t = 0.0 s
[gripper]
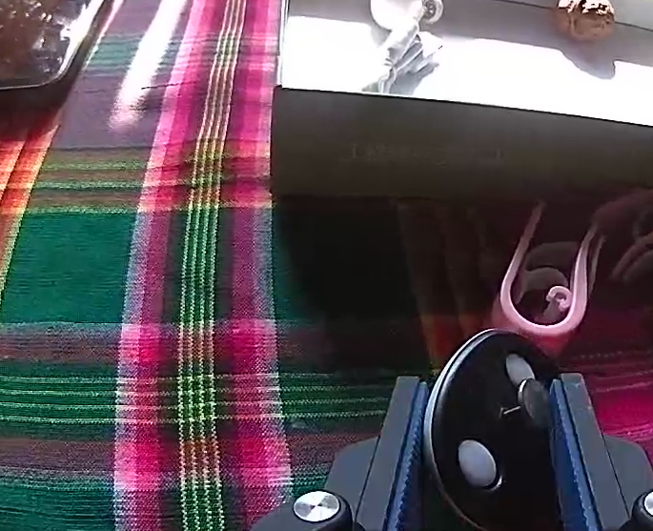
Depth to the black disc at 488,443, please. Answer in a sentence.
In camera coordinates, the black disc at 488,443 has a depth of 0.105 m.
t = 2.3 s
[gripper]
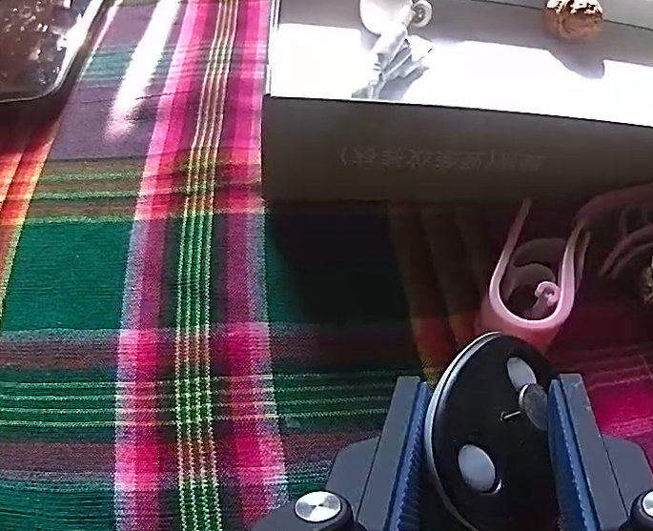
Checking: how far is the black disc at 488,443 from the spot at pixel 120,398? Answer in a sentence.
The direct distance between the black disc at 488,443 and the spot at pixel 120,398 works out to 0.085 m.
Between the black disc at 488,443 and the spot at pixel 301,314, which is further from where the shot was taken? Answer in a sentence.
Ranking the spot at pixel 301,314 and the black disc at 488,443 by depth, the farther comes out as the spot at pixel 301,314.
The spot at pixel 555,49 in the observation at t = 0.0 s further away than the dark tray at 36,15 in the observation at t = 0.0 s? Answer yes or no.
Yes.
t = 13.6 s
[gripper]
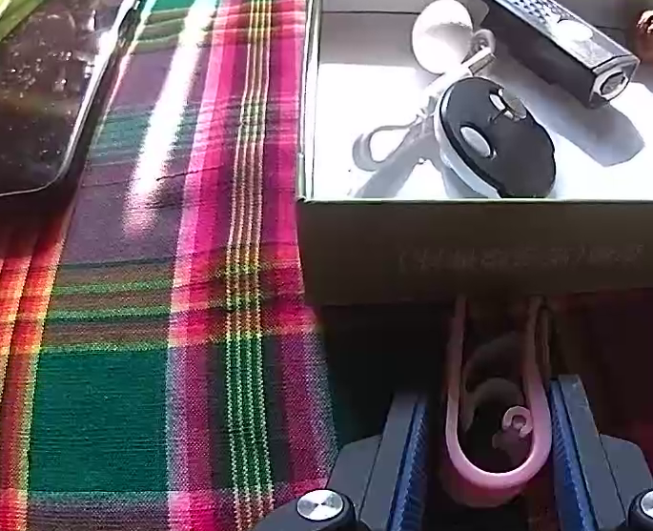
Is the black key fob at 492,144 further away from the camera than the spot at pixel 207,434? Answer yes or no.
Yes.
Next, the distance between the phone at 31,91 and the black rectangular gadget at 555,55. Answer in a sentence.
The straight-line distance between the phone at 31,91 and the black rectangular gadget at 555,55 is 0.190 m.
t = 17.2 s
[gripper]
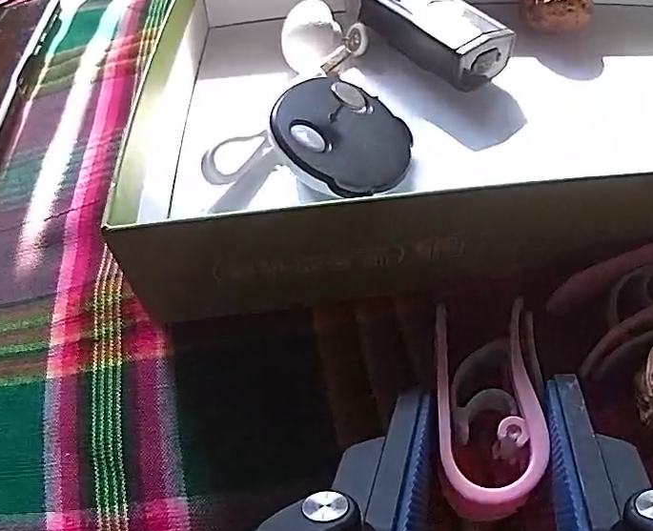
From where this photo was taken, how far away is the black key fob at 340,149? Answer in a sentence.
The black key fob at 340,149 is at a depth of 0.153 m.
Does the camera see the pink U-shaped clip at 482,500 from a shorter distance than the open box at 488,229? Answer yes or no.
Yes.
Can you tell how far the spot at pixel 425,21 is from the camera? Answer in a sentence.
Relative to the camera, the spot at pixel 425,21 sits at a depth of 0.184 m.
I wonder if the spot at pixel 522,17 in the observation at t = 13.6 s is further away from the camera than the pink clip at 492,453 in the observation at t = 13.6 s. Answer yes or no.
Yes.
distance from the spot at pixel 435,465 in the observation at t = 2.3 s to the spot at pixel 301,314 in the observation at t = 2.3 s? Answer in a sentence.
The Euclidean distance from the spot at pixel 435,465 in the observation at t = 2.3 s to the spot at pixel 301,314 in the observation at t = 2.3 s measures 0.060 m.
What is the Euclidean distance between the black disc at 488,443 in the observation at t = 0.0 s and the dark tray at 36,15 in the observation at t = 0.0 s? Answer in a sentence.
The actual distance between the black disc at 488,443 in the observation at t = 0.0 s and the dark tray at 36,15 in the observation at t = 0.0 s is close to 0.226 m.
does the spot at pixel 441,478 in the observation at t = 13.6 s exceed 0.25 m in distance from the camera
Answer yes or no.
No.
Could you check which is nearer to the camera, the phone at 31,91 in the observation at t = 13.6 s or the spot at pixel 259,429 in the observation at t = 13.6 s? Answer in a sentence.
The phone at 31,91 in the observation at t = 13.6 s and the spot at pixel 259,429 in the observation at t = 13.6 s differ in depth, and the closer of them is the spot at pixel 259,429 in the observation at t = 13.6 s.
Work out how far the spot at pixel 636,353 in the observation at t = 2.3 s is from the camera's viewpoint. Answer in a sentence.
Along the camera's viewing axis, the spot at pixel 636,353 in the observation at t = 2.3 s is 0.146 m out.
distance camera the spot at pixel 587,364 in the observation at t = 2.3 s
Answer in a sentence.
The spot at pixel 587,364 in the observation at t = 2.3 s lies at roughly 0.144 m from the camera.
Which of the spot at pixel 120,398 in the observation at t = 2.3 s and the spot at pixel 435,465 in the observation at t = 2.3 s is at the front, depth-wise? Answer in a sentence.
The spot at pixel 120,398 in the observation at t = 2.3 s and the spot at pixel 435,465 in the observation at t = 2.3 s differ in depth, and the closer of them is the spot at pixel 435,465 in the observation at t = 2.3 s.
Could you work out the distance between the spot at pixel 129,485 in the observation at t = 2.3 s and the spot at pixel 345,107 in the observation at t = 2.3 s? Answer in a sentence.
The segment joining the spot at pixel 129,485 in the observation at t = 2.3 s and the spot at pixel 345,107 in the observation at t = 2.3 s has a length of 0.105 m.
